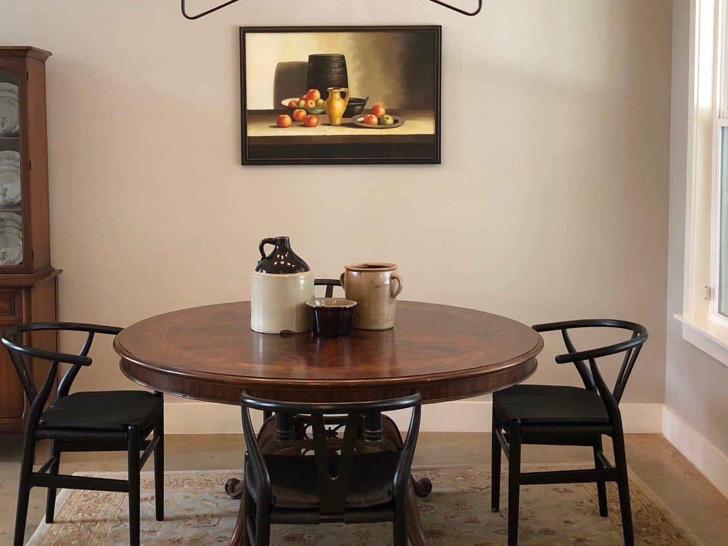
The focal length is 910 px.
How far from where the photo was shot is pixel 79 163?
13.5 ft

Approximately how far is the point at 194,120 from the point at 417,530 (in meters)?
2.15

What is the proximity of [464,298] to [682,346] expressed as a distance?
3.21ft

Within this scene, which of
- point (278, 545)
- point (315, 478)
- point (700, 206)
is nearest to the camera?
point (315, 478)

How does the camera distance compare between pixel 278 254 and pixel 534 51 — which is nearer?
pixel 278 254

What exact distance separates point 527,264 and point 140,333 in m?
1.98

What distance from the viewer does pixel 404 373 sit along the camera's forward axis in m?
2.45

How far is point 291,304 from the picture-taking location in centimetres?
288

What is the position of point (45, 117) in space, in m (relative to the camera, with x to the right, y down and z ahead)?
(-1.45, -0.71, 4.08)

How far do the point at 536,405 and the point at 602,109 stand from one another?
5.64 feet

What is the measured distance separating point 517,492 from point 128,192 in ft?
7.47

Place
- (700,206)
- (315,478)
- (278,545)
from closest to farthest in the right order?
(315,478) < (278,545) < (700,206)

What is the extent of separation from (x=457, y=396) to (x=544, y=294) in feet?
6.16

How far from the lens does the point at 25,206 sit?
12.6ft

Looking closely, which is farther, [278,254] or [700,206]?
[700,206]

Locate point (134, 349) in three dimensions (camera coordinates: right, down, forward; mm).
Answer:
(-683, 226, 2711)

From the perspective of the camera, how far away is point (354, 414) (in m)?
2.24

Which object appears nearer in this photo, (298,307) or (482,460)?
(298,307)

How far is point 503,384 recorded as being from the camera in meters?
2.62

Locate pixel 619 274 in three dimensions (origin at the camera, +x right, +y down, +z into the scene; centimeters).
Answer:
(118, 1, 426)

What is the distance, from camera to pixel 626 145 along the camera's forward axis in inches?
164

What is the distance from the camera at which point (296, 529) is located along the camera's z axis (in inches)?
126

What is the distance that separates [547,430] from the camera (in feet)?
9.53
